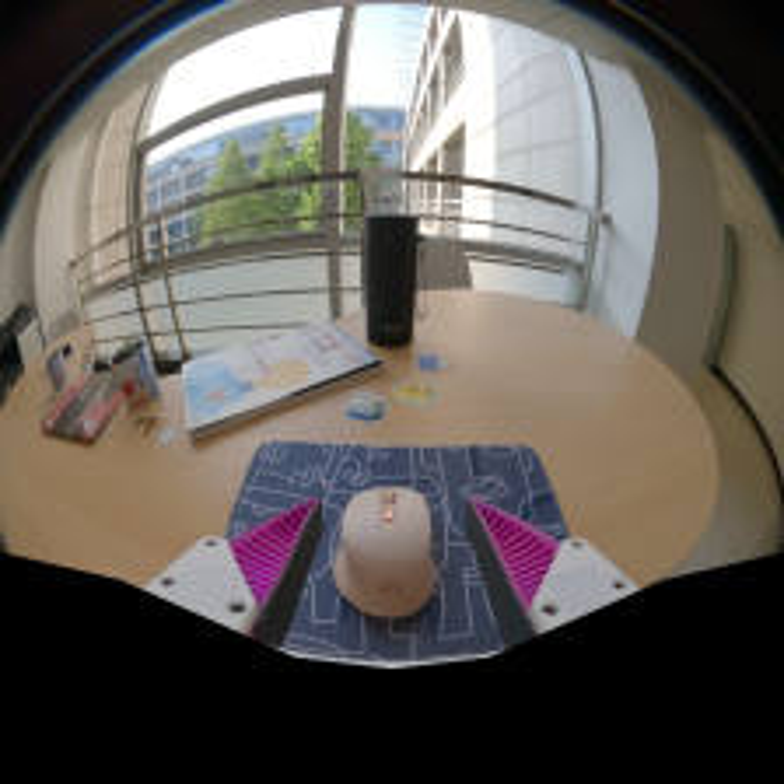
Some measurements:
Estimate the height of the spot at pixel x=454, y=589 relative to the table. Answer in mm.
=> ~0 mm
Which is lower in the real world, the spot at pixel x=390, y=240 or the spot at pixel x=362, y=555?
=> the spot at pixel x=362, y=555
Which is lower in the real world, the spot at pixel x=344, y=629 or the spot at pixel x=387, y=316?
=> the spot at pixel x=344, y=629
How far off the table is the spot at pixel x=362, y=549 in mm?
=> ~48 mm
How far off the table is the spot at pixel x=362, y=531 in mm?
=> ~49 mm
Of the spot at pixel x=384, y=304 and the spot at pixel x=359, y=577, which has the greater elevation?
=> the spot at pixel x=384, y=304
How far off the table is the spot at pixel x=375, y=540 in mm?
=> ~50 mm
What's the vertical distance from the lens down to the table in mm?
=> ~233 mm
